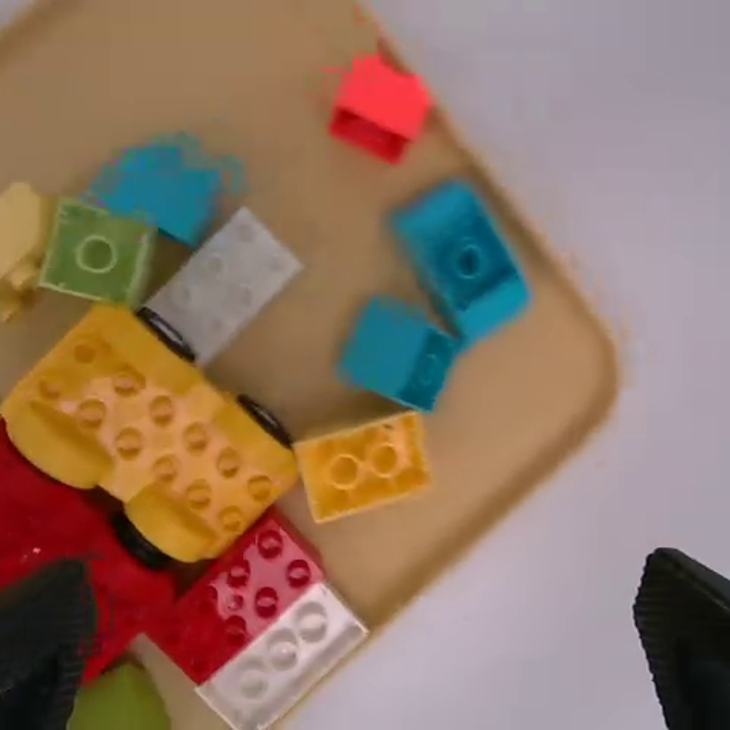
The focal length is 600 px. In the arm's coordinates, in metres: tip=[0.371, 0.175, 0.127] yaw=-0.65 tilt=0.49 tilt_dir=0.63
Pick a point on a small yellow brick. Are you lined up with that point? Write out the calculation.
Small yellow brick: pixel (364, 467)
Spot straight below the gripper: (315, 466)
Error right in the picture ≈ 0.019 m
Error up in the picture ≈ 0.000 m
Picture right, in the arm's axes = (cos(yaw), sin(yaw)) = (cos(-0.65), sin(-0.65)) = (0.796, -0.605)
Picture up, in the arm's axes = (-sin(yaw), cos(yaw)) = (0.605, 0.796)
Move = error right × picture right + error up × picture up = 0.019 × (0.796, -0.605) + 0.000 × (0.605, 0.796) = (0.015, -0.011) m
Target = tip + move = (0.371, 0.175) + (0.015, -0.011) = (0.386, 0.164) m
Distance to move = √(0.015² + (-0.011)²) = 0.019 m
Lined up (within 0.02 m)? 0.019 < 0.02, so yes
